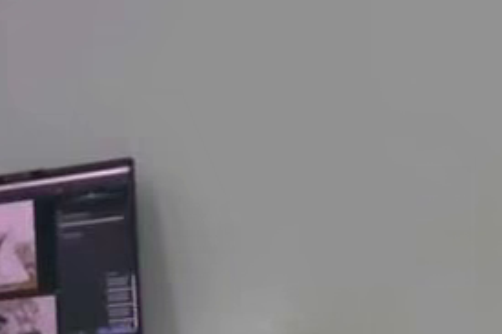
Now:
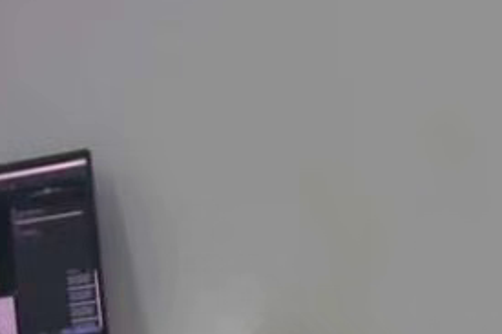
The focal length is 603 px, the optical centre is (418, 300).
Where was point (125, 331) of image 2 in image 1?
[158, 332]
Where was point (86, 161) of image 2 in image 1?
[129, 168]
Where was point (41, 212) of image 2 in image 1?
[84, 216]
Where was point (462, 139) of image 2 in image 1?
[492, 160]
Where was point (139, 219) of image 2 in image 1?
[177, 226]
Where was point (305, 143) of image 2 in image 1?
[339, 158]
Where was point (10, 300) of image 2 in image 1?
[51, 298]
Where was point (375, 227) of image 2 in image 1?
[403, 242]
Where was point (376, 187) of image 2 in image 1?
[407, 203]
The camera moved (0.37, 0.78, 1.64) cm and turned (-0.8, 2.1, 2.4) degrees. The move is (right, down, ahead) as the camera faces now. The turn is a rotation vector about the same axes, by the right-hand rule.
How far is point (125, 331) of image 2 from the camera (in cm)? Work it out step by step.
In image 1: (158, 332)
Lens distortion: small
With the camera's turn undone = (158, 332) rotated by (0.8, -2.1, -2.4) degrees = (133, 336)
Shift in x = 133 - 125 = 8 px, too small to triangulate
Depth: about 78.3 cm
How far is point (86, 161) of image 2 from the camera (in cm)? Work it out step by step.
In image 1: (129, 168)
Lens distortion: small
With the camera's turn undone = (129, 168) rotated by (0.8, -2.1, -2.4) degrees = (95, 170)
Shift in x = 95 - 86 = 9 px, too small to triangulate
Depth: about 72.9 cm
